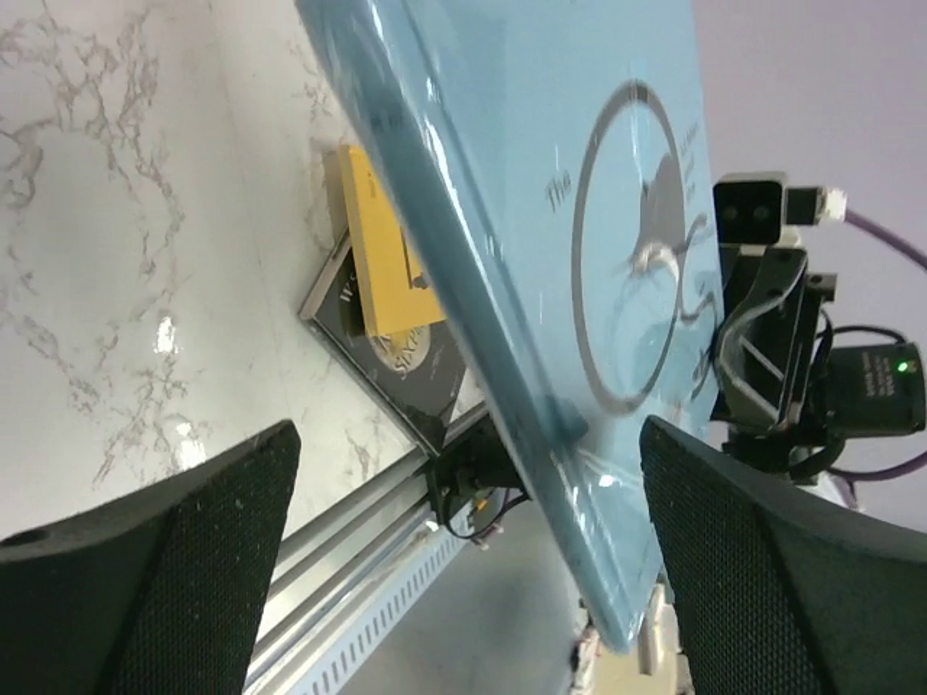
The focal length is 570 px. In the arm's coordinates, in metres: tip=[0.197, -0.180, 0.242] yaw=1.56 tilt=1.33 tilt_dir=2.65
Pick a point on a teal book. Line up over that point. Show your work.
Teal book: at (532, 129)
Going straight down, the gripper lands at: (465, 420)
Gap right in the image ≈ -0.029 m (measured in the arm's xy plane; from this camera angle, the point appears right of the landing spot)
Gap up in the image ≈ 0.059 m
Image right, in the arm's axes = (cos(yaw), sin(yaw)) = (cos(1.56), sin(1.56)) = (0.011, 1.000)
Image up, in the arm's axes = (-sin(yaw), cos(yaw)) = (-1.000, 0.011)
Move = gap right × image right + gap up × image up = -0.029 × (0.011, 1.000) + 0.059 × (-1.000, 0.011) = (-0.059, -0.028) m
New position = tip + move = (0.197, -0.180) + (-0.059, -0.028) = (0.138, -0.208) m
Distance to move = √((-0.059)² + (-0.028)²) = 0.065 m
Already lined up (within 0.02 m)? 0.065 ≥ 0.02, so no
